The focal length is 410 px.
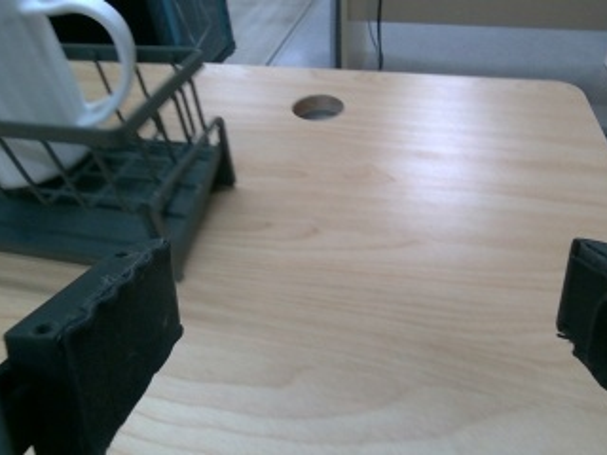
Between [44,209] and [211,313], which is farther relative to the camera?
[44,209]

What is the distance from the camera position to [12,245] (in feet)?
0.906

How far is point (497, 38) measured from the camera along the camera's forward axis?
2.136m

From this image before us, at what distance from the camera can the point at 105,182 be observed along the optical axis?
0.925 ft

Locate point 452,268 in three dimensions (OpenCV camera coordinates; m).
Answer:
(0.090, 0.025, 0.244)

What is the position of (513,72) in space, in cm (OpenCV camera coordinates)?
(97.8, -72.2, 184.7)

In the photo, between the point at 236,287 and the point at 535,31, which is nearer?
the point at 236,287

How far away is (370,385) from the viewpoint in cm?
19.8

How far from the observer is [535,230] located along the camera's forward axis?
25.9 cm

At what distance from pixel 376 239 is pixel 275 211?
75mm

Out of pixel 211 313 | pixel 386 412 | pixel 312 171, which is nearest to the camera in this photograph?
pixel 386 412

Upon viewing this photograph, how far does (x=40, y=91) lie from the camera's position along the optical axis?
23.0 centimetres

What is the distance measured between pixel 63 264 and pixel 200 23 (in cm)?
173.8

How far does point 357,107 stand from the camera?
39.2 centimetres

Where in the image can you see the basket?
[120,179]

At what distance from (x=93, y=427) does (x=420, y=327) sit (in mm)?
181

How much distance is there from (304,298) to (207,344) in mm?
58

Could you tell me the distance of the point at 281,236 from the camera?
276mm
